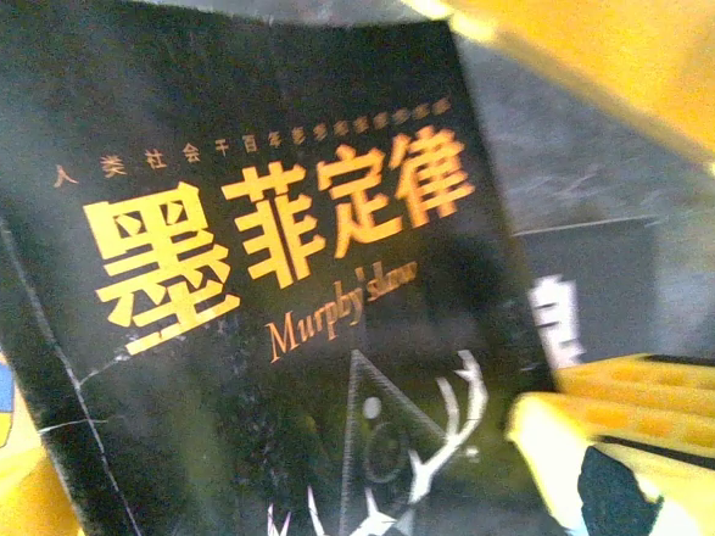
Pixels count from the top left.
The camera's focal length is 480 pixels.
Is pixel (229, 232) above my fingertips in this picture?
Yes
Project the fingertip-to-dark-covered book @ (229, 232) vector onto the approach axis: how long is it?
3.6 centimeters
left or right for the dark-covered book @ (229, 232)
Left
